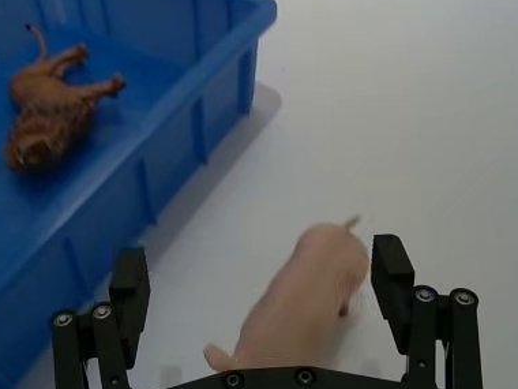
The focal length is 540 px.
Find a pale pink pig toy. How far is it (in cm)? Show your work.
Location: (288, 330)
Opposite edges: (271, 283), (333, 335)
Size in pixels = √((333 - 271)² + (335 - 283)²) = 81 px
Real size ≈ 2.9 cm
Depth = focal length × real size / size in pixels = 540 × 2.9 / 81 = 19.3 cm
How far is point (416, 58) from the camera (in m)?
0.38
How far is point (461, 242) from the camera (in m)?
0.27
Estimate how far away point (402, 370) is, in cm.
22.3
